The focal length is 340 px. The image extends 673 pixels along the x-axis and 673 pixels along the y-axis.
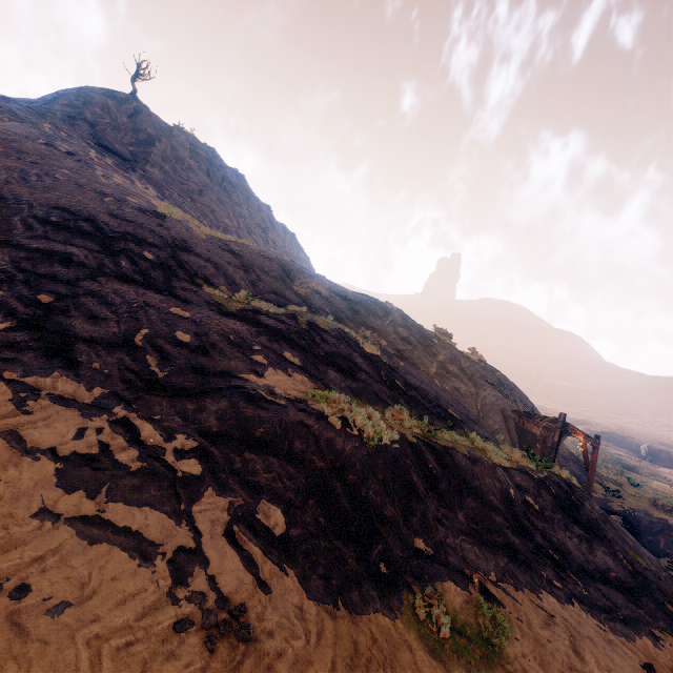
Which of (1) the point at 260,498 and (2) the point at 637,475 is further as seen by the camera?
(2) the point at 637,475

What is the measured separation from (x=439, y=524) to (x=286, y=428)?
330 centimetres

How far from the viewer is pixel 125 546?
11.0 feet

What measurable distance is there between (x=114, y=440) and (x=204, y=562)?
83.6 inches

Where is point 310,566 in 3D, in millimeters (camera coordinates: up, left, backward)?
(-2875, 322, -4211)

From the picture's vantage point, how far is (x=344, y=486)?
5324 millimetres

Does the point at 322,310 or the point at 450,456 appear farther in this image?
the point at 322,310

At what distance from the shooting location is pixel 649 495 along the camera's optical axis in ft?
71.9

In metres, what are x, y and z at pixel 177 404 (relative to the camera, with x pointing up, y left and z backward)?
(-1.15, 2.70, -5.70)

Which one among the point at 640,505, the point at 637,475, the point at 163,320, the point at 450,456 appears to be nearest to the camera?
the point at 450,456

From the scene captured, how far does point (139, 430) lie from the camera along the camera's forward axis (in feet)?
16.0

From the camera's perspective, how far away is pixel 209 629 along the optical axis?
9.86ft

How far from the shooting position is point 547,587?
240 inches

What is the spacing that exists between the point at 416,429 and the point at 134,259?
938cm

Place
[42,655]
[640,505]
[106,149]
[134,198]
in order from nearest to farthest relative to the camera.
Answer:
1. [42,655]
2. [134,198]
3. [640,505]
4. [106,149]

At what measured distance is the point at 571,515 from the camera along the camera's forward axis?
27.6ft

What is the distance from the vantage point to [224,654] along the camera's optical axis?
289 centimetres

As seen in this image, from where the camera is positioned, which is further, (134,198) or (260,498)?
(134,198)

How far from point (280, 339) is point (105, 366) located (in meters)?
4.10

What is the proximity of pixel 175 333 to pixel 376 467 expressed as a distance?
205 inches

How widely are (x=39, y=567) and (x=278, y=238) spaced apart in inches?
1594

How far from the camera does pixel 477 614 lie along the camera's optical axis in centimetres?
470

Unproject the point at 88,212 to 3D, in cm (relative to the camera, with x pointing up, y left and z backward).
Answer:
(426, 853, -1159)
